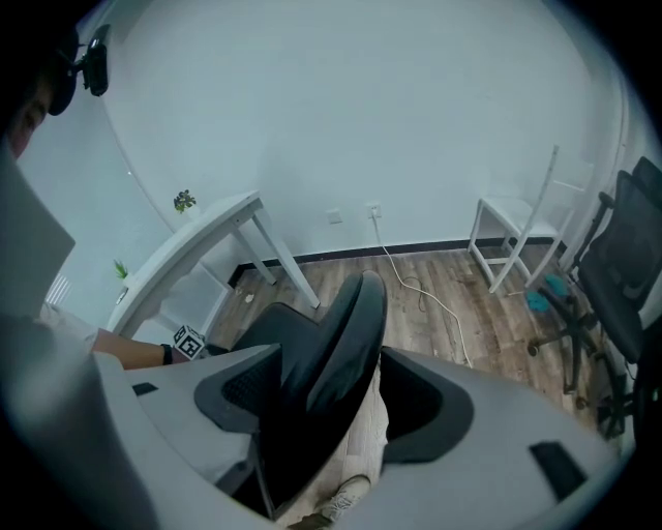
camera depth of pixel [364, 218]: 98 cm
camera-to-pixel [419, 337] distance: 72 cm
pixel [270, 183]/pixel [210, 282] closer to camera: pixel [270, 183]
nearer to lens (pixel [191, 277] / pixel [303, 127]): pixel [303, 127]
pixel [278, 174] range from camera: 82 cm
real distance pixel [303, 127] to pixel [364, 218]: 64 cm
